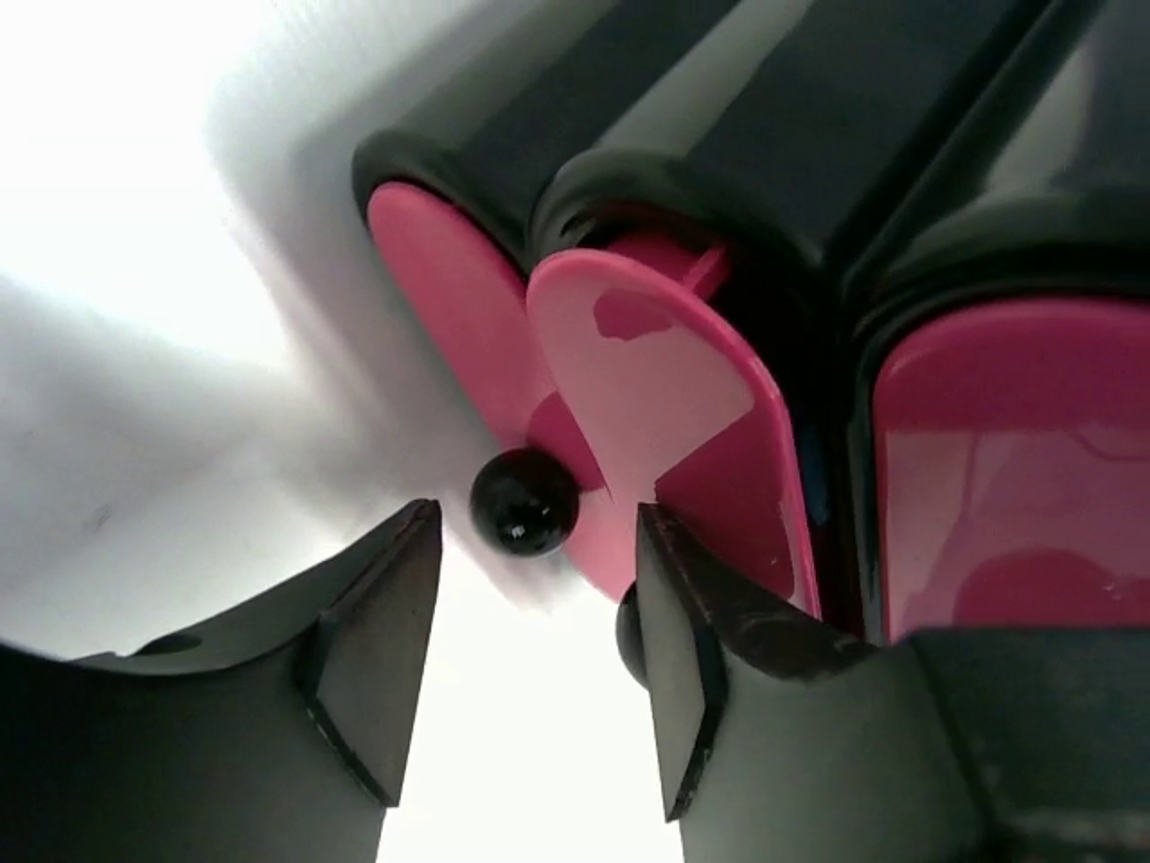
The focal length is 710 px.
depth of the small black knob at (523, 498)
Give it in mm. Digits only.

185

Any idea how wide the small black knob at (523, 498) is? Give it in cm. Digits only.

3.0

